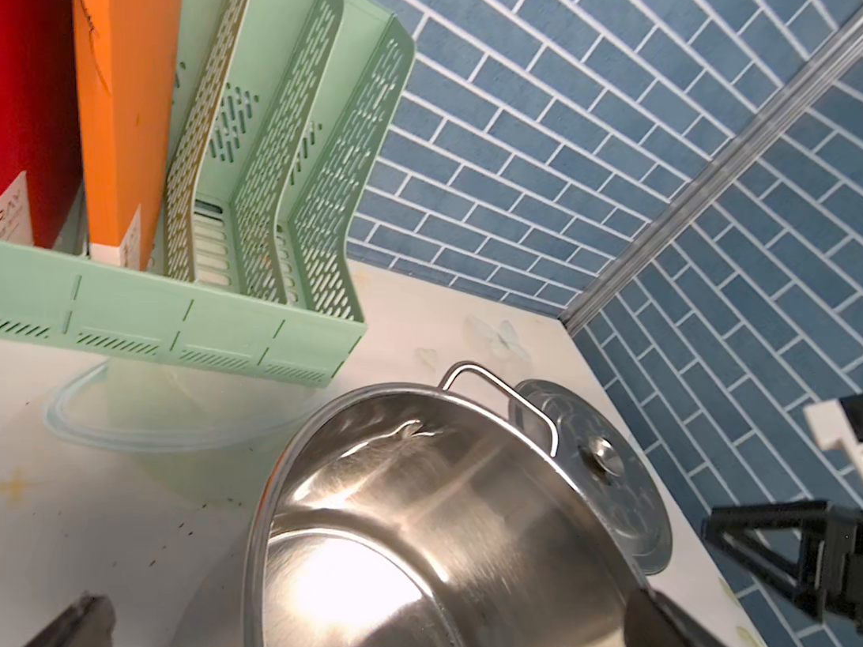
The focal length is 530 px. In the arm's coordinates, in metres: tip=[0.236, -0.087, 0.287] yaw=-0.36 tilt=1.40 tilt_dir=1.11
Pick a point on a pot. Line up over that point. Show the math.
Pot: pixel (414, 600)
Where the gripper would land: below the picture
Offset right in the picture ≈ 0.210 m
Offset up in the picture ≈ 0.153 m
Picture right, in the arm's axes = (cos(yaw), sin(yaw)) = (cos(-0.36), sin(-0.36)) = (0.936, -0.352)
Picture up, in the arm's axes = (-sin(yaw), cos(yaw)) = (0.352, 0.936)
Move = offset right * picture right + offset up * picture up = 0.210 * (0.936, -0.352) + 0.153 * (0.352, 0.936) = (0.250, 0.069) m
Goal = tip + move = (0.236, -0.087) + (0.250, 0.069) = (0.486, -0.018) m
Distance to move = sqrt(0.250^2 + 0.069^2) = 0.259 m
Lined up before moving (within 0.02 m)? 0.259 >= 0.02, so no
